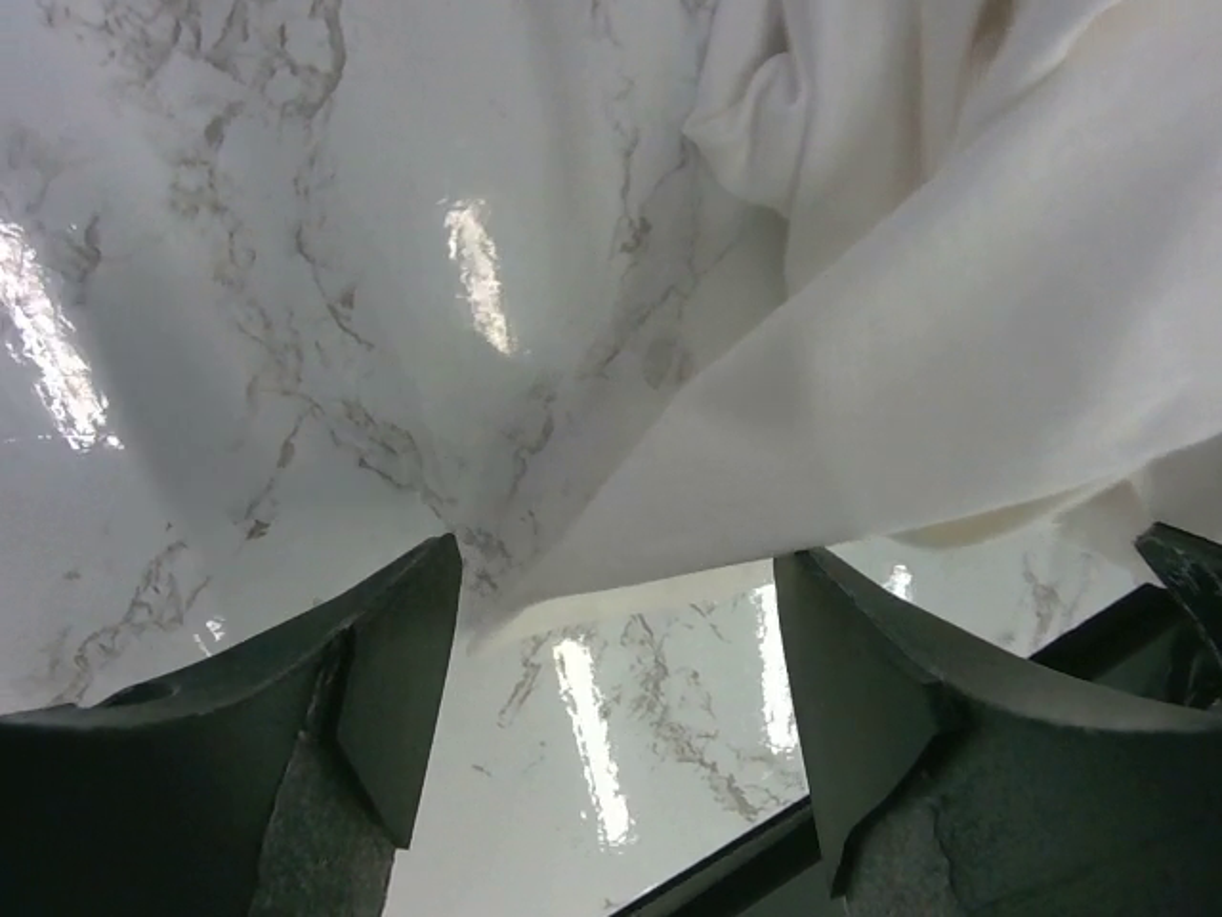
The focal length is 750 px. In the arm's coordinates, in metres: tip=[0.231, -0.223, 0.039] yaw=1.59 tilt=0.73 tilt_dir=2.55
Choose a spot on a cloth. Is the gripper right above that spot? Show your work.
Cloth: pixel (986, 358)
Going straight down, the gripper lands at: (592, 537)
Offset right in the image ≈ 0.046 m
Offset up in the image ≈ 0.042 m
Image right, in the arm's axes = (cos(yaw), sin(yaw)) = (cos(1.59), sin(1.59)) = (-0.019, 1.000)
Image up, in the arm's axes = (-sin(yaw), cos(yaw)) = (-1.000, -0.019)
Move = offset right × image right + offset up × image up = 0.046 × (-0.019, 1.000) + 0.042 × (-1.000, -0.019) = (-0.043, 0.045) m
Goal = tip + move = (0.231, -0.223) + (-0.043, 0.045) = (0.188, -0.178) m
Length of the move = √((-0.043)² + 0.045²) = 0.062 m
Lined up (within 0.02 m)? 0.062 ≥ 0.02, so no
